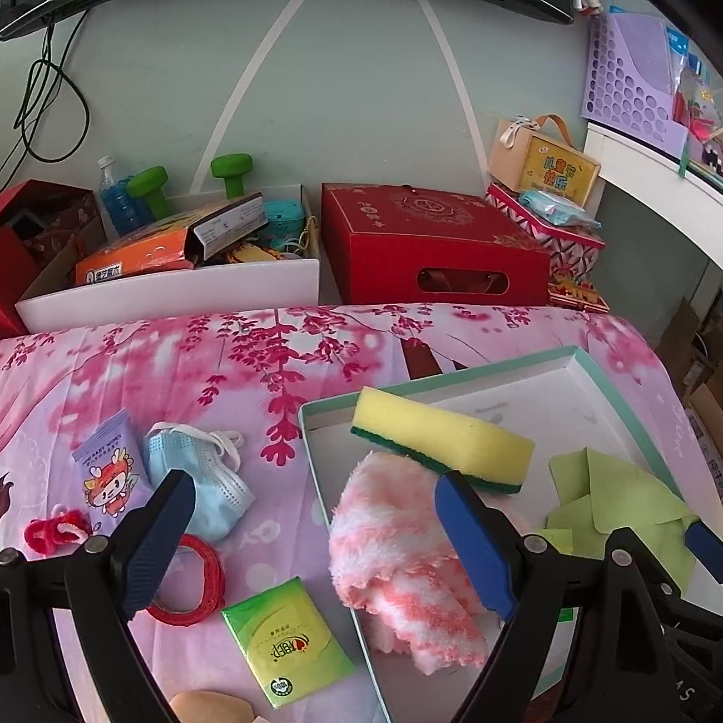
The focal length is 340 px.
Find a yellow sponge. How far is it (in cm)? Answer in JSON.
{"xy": [442, 440], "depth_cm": 14.5}
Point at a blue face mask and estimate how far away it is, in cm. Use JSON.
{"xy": [192, 450], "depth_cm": 21.7}
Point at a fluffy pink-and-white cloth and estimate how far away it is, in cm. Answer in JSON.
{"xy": [396, 565], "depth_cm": 10.7}
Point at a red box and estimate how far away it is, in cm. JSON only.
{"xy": [399, 244], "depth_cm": 39.1}
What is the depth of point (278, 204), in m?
0.516
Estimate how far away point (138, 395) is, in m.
0.268
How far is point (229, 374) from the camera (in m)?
0.285
